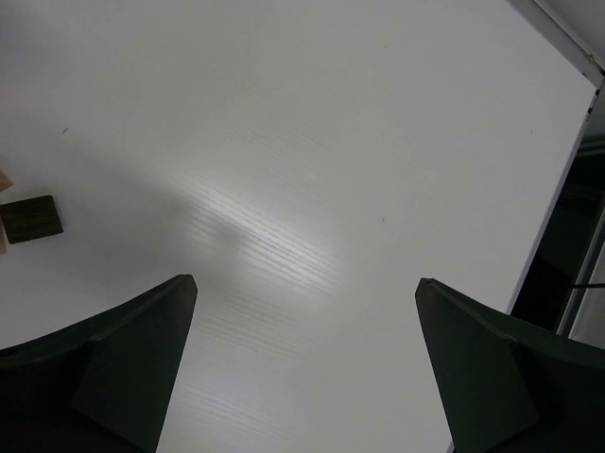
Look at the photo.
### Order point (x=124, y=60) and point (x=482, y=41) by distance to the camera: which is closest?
It's point (x=124, y=60).

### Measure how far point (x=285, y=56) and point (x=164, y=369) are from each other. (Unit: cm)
The distance is about 30.5 cm.

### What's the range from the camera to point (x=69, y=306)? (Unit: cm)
29.5 cm, roughly.

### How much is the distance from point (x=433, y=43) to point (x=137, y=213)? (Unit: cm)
About 34.3 cm, straight-line.

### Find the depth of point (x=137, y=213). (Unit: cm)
30.8 cm, roughly.

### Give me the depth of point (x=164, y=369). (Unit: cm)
Estimated at 11.8 cm.

